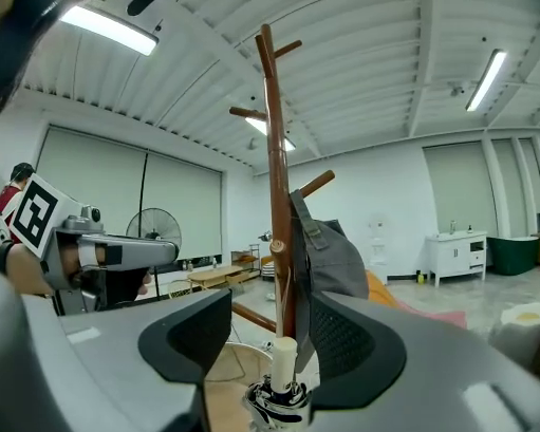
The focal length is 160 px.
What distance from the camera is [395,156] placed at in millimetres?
2534

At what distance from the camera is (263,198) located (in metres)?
4.226

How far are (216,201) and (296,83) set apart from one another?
2825mm

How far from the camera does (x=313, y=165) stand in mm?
3578

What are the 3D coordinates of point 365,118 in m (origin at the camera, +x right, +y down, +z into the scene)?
(1.642, -1.670, 2.255)

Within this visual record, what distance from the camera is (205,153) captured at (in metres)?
3.121

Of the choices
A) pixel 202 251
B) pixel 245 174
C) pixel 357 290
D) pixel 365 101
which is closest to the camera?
pixel 357 290

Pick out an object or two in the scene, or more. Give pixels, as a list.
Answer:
- umbrella [278,398]

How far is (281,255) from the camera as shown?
0.167 m

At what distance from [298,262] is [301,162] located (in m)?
3.680

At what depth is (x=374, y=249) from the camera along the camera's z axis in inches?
99.27

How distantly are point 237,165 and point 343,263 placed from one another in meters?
4.047

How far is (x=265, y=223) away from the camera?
413.3 centimetres

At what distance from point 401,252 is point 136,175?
4826 millimetres

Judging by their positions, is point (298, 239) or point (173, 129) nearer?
point (298, 239)

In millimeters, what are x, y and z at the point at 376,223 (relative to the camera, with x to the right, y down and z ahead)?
(1949, 140, 2603)

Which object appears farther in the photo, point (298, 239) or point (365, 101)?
point (365, 101)

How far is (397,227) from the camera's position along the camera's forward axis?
8.061ft
